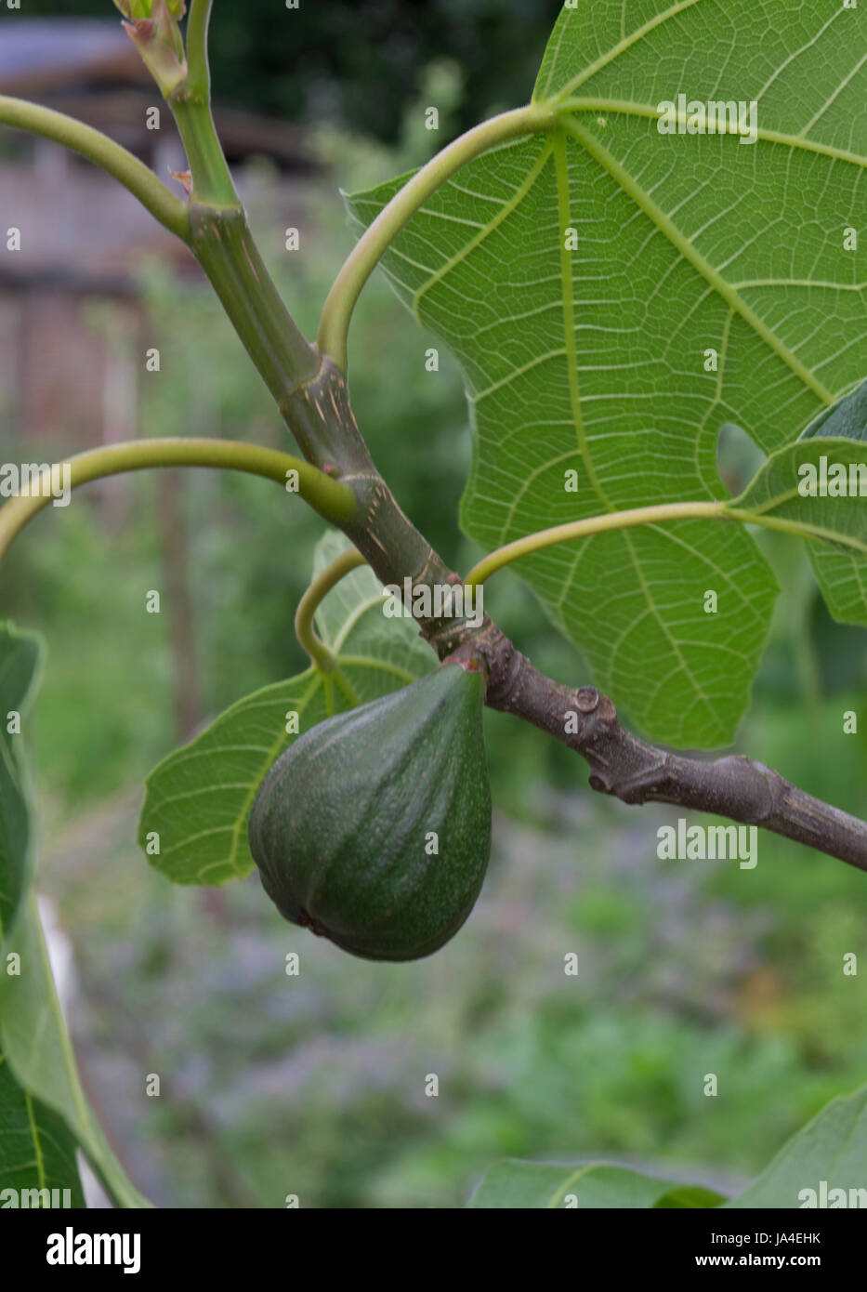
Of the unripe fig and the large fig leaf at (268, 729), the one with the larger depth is the large fig leaf.
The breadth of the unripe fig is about 3.9 cm.
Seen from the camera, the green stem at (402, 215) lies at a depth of 33.5 cm.
